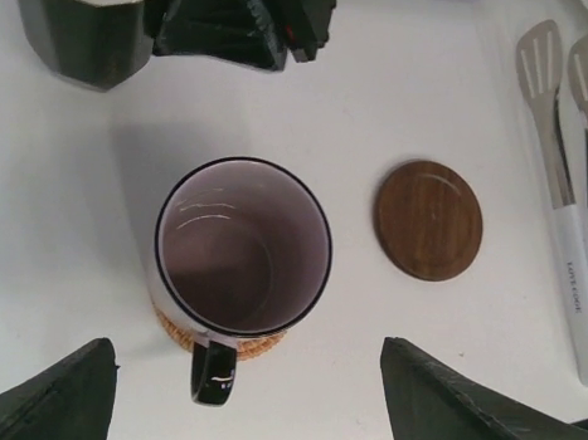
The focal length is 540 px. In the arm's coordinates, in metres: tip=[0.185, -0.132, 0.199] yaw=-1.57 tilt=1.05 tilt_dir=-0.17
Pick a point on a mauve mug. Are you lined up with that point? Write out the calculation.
Mauve mug: at (238, 277)
Spot straight below the gripper: (164, 358)
Error right in the picture ≈ 0.046 m
Error up in the picture ≈ 0.052 m
Picture right, in the arm's axes = (cos(yaw), sin(yaw)) = (cos(-1.57), sin(-1.57)) = (0.001, -1.000)
Picture up, in the arm's axes = (-sin(yaw), cos(yaw)) = (1.000, 0.001)
Move = error right × picture right + error up × picture up = 0.046 × (0.001, -1.000) + 0.052 × (1.000, 0.001) = (0.052, -0.046) m
Goal = tip + move = (0.185, -0.132) + (0.052, -0.046) = (0.237, -0.178) m
Length of the move = √(0.052² + (-0.046)²) = 0.069 m
Lined up (within 0.02 m)? 0.069 ≥ 0.02, so no
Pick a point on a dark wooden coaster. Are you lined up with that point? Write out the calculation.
Dark wooden coaster: at (427, 211)
Spot straight below the gripper: (164, 358)
Error right in the picture ≈ 0.189 m
Error up in the picture ≈ 0.106 m
Picture right, in the arm's axes = (cos(yaw), sin(yaw)) = (cos(-1.57), sin(-1.57)) = (0.001, -1.000)
Picture up, in the arm's axes = (-sin(yaw), cos(yaw)) = (1.000, 0.001)
Move = error right × picture right + error up × picture up = 0.189 × (0.001, -1.000) + 0.106 × (1.000, 0.001) = (0.106, -0.189) m
Goal = tip + move = (0.185, -0.132) + (0.106, -0.189) = (0.291, -0.321) m
Length of the move = √(0.106² + (-0.189)²) = 0.217 m
Lined up (within 0.02 m)? 0.217 ≥ 0.02, so no
